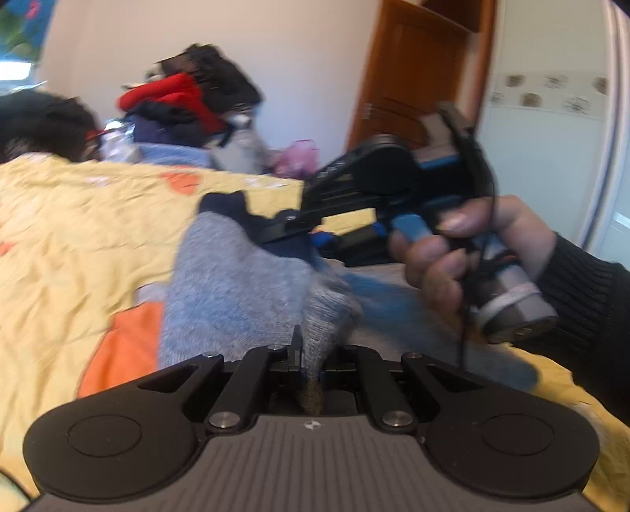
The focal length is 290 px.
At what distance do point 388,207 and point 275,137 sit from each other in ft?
7.41

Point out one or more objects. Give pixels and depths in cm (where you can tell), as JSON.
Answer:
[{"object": "yellow bedspread", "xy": [78, 236], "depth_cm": 26.1}, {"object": "wooden door", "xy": [413, 78], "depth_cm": 206.5}, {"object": "grey knit sweater", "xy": [228, 283]}]

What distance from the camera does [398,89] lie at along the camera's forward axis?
2105 mm

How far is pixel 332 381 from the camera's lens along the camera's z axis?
0.321ft

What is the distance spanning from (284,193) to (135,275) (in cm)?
39.4

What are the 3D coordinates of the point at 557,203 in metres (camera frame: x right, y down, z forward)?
(0.877, -0.209, 0.762)

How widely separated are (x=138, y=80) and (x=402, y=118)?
90.14 inches

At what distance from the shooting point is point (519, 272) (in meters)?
0.14

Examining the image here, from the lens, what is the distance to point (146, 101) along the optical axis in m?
1.33

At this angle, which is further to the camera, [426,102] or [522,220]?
[426,102]

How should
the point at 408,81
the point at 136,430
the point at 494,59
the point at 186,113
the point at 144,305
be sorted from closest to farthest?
the point at 136,430 < the point at 144,305 < the point at 494,59 < the point at 186,113 < the point at 408,81

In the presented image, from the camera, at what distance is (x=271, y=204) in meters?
0.50

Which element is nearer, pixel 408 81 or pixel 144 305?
pixel 144 305

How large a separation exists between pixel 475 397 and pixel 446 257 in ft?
0.40

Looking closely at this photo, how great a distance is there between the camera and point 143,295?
210 millimetres

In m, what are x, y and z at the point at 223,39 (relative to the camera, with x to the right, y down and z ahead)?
(-0.701, -1.770, 1.780)

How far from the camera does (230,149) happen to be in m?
1.72

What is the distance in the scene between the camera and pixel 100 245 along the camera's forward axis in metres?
0.26
